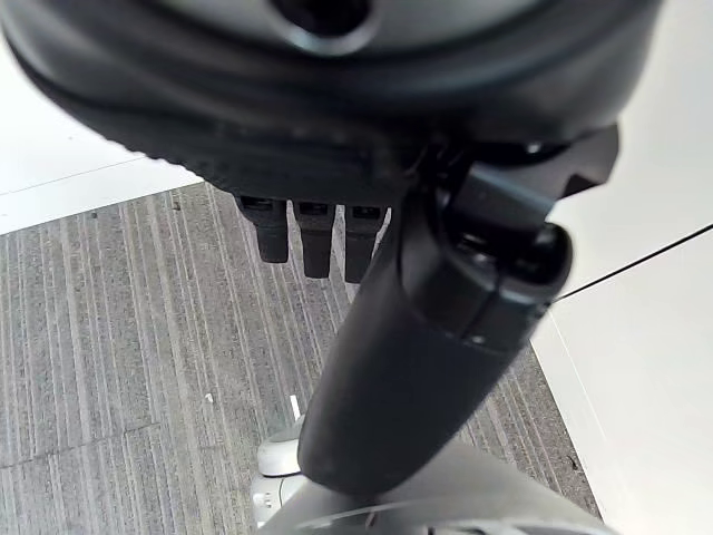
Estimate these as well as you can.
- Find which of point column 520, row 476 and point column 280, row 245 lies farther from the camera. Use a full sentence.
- In terms of distance to the camera, between point column 520, row 476 and point column 280, row 245 the larger belongs to point column 280, row 245.
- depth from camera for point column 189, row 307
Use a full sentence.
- By my estimate, point column 189, row 307 is 593 mm from the camera.
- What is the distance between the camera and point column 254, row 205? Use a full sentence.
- In this image, the depth of point column 254, row 205 is roughly 103 mm.
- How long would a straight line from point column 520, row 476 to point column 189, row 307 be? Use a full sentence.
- Measured point to point, point column 520, row 476 and point column 189, row 307 are 609 mm apart.
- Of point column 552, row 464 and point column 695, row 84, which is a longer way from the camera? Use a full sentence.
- Between point column 552, row 464 and point column 695, row 84, the greater distance from the camera belongs to point column 552, row 464.
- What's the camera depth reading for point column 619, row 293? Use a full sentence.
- Relative to the camera, point column 619, row 293 sits at a depth of 383 mm.
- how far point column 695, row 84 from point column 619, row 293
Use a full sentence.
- The distance of point column 695, row 84 from point column 619, row 293 is about 219 mm.
